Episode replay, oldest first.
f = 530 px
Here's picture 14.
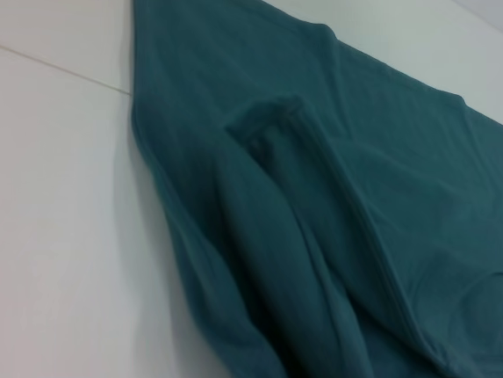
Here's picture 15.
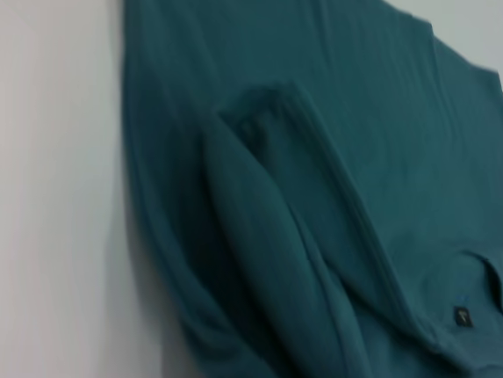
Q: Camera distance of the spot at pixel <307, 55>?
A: 0.397 meters
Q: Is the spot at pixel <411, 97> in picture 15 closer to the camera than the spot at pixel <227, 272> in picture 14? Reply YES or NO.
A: NO
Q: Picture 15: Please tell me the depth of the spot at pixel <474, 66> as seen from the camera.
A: 0.627 meters
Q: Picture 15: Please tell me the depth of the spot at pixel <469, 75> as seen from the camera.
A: 0.605 meters
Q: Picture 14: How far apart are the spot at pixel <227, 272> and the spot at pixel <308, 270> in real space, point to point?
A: 0.046 meters
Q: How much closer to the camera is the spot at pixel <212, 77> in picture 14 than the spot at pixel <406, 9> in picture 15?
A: 0.222 meters
